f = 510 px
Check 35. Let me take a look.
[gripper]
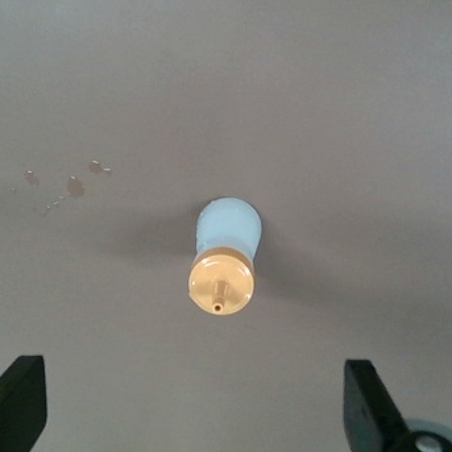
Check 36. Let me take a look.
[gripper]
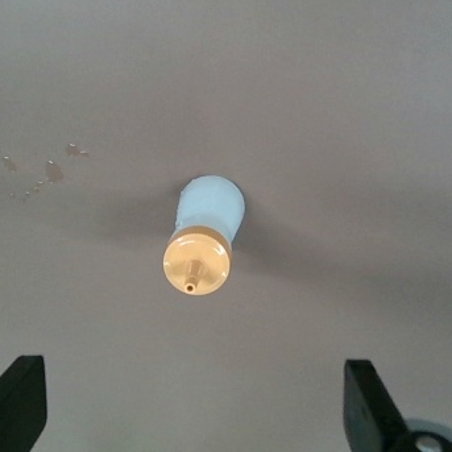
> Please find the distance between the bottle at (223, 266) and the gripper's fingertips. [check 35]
Distance is 9.7 inches.
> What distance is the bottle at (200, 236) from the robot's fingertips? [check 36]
9.3 inches, roughly.
